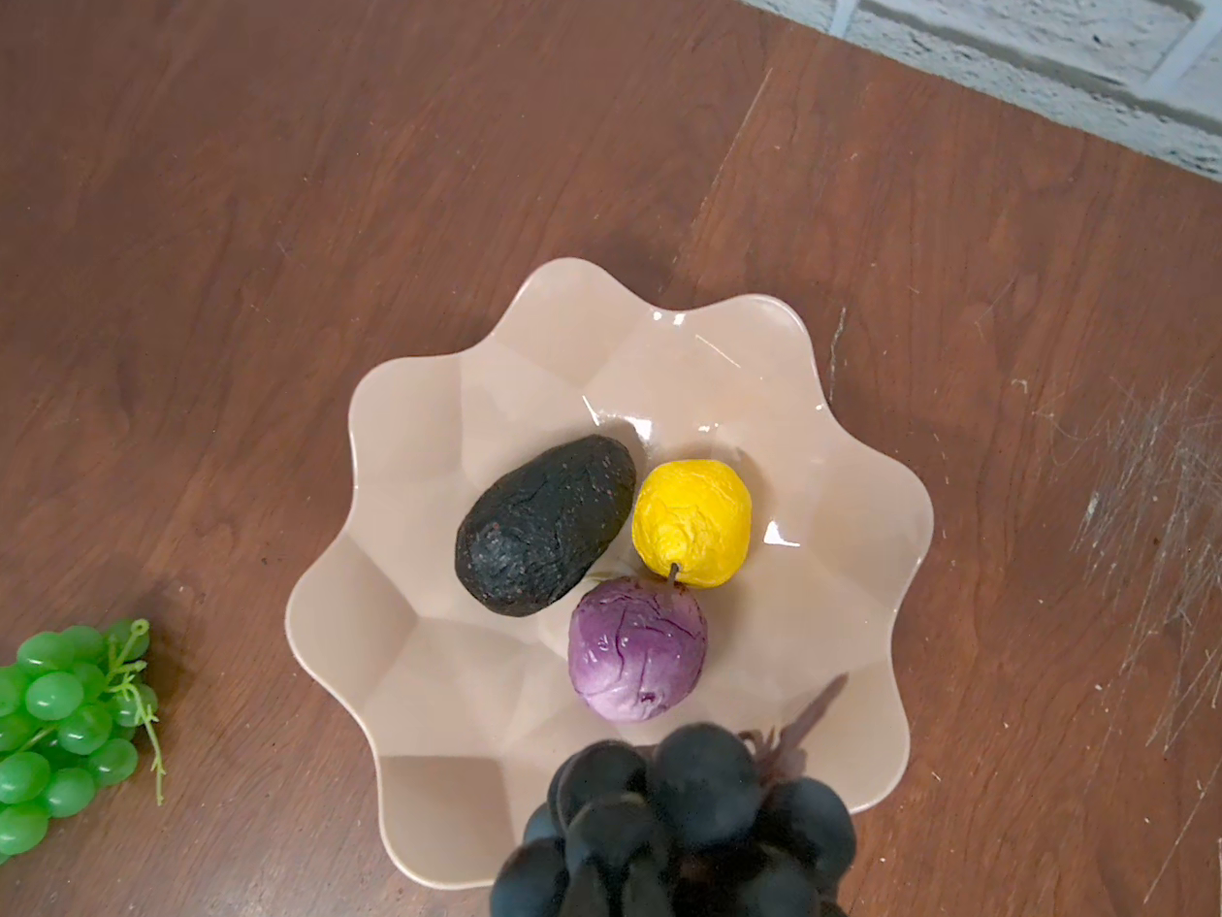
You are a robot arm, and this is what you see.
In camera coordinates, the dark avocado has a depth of 10.5 in.
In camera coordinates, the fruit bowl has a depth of 11.4 in.
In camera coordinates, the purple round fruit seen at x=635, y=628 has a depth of 10.1 in.
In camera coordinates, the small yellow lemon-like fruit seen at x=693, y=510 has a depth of 11.2 in.
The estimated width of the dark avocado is 2.0 in.
